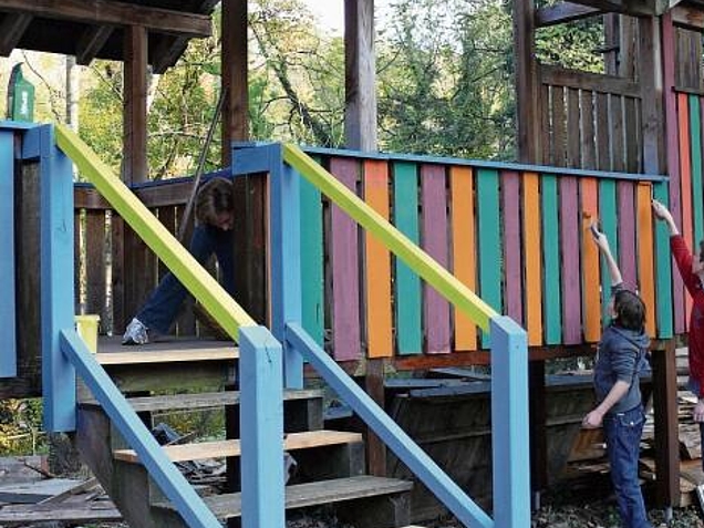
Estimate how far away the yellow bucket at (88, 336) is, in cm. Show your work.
Opposite edges: (93, 314), (93, 354)
True size ≈ 19.2 cm
Size in pixels = 354 - 314 = 40 px
Focal length ≈ 1160 px
Depth = focal length · true size / size in pixels = 1160 · 19.2 / 40 = 556.8 cm
